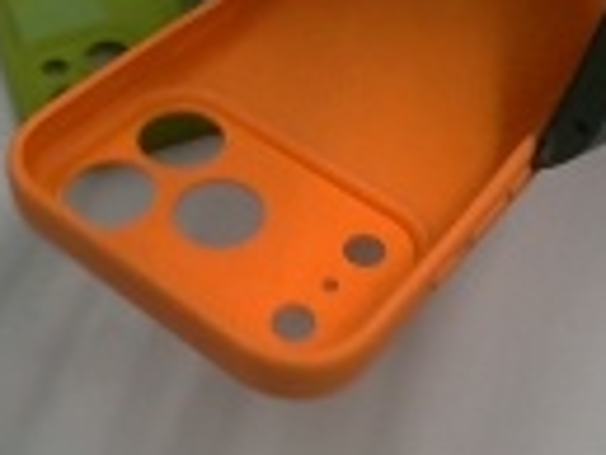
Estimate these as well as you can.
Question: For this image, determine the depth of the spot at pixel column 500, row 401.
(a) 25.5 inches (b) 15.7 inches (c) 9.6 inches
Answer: c

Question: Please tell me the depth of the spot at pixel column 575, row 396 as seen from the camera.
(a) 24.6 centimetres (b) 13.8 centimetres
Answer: a

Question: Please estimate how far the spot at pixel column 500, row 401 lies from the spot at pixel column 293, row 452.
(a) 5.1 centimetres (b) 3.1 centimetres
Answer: a

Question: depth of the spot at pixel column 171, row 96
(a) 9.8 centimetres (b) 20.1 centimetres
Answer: b

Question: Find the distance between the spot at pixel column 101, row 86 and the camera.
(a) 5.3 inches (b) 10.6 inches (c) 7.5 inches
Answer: c

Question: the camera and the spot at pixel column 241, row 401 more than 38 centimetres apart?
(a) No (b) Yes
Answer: a

